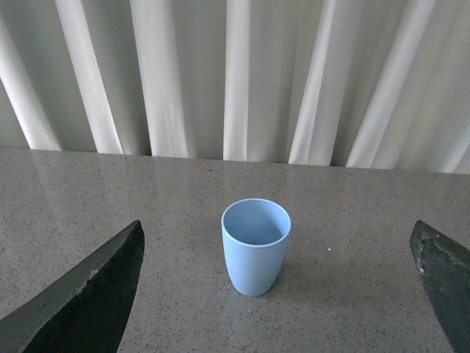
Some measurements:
**Question:** What distance is the blue cup from the robot's fingertips? Round it.
**Answer:** about 31 cm

